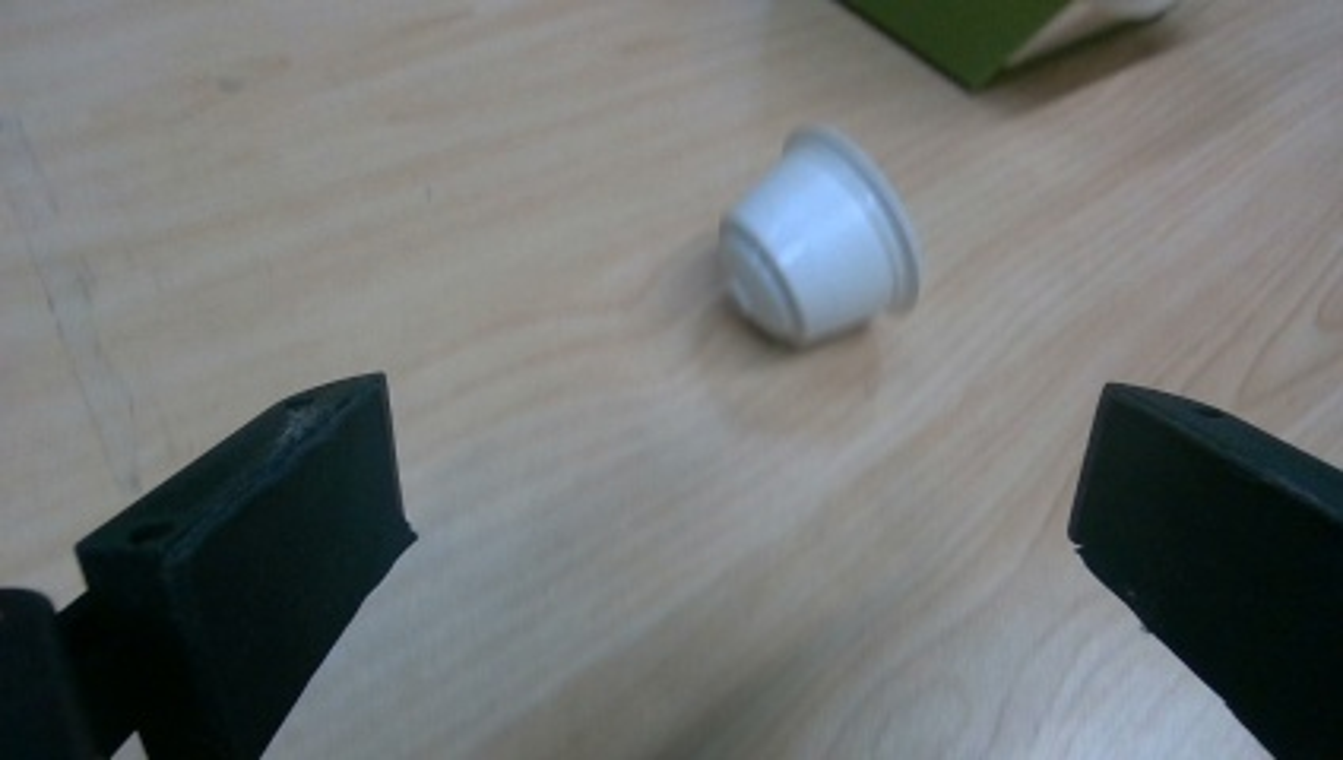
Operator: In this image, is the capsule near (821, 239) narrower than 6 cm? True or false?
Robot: True.
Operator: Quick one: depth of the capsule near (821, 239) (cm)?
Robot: 15.1 cm.
